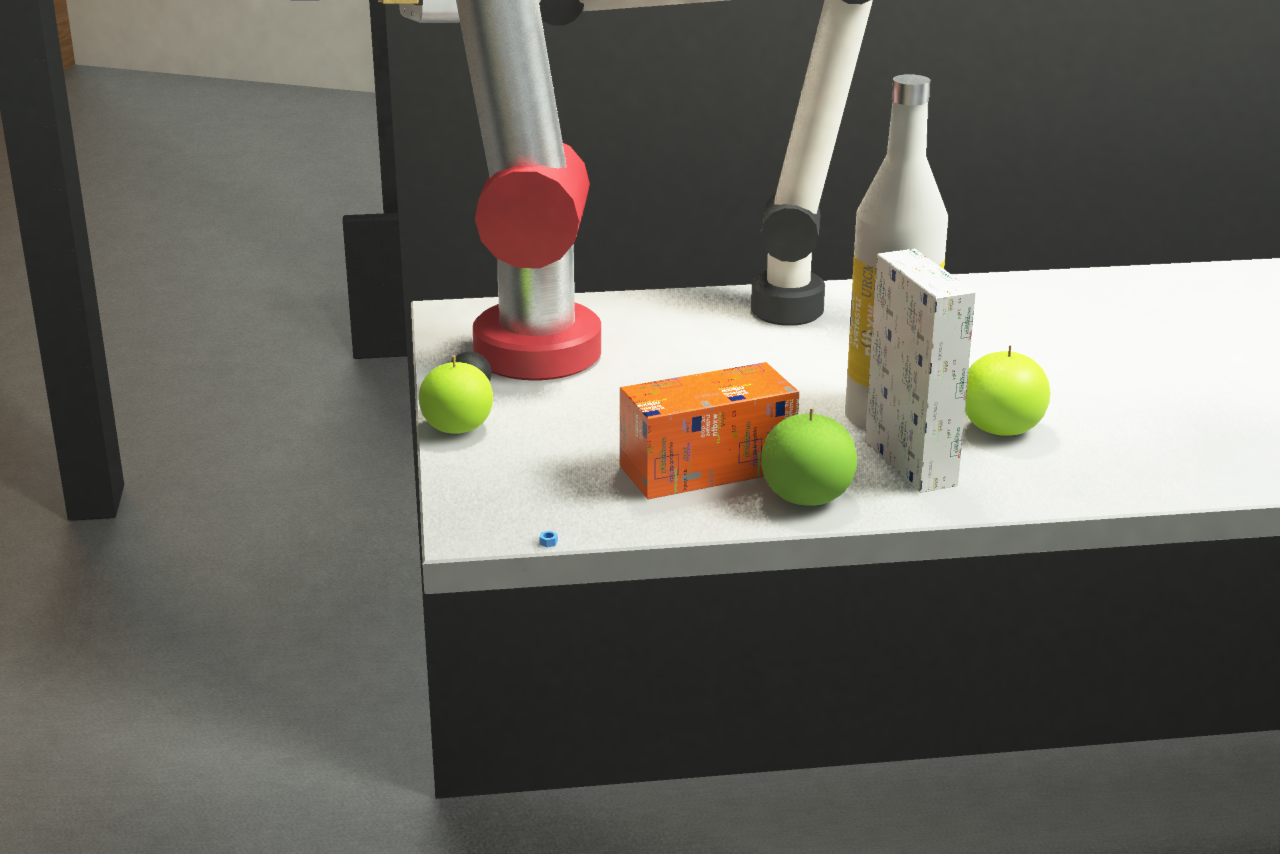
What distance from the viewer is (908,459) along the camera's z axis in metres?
1.462

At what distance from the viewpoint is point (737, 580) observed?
2.334 metres

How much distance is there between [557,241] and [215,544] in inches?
63.90

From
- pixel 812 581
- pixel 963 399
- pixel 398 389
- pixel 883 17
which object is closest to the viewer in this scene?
pixel 963 399

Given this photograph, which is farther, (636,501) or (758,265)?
(758,265)

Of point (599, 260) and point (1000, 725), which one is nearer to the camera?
point (599, 260)

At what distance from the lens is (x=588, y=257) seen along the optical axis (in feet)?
6.904

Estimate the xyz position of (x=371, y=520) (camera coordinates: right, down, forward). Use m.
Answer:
(-0.465, 0.162, 3.104)

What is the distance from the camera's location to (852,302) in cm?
152.9

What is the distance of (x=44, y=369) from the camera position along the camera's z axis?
2.968m

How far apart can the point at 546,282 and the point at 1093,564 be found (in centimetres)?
108.3

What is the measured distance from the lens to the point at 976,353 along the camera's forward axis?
1.697m

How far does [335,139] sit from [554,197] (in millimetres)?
3586

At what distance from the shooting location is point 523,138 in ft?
5.124

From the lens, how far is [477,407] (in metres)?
1.519

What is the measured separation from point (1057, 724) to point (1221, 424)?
3.408ft

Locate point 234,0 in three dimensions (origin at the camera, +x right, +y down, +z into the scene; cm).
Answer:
(-123.0, -129.4, 543.6)

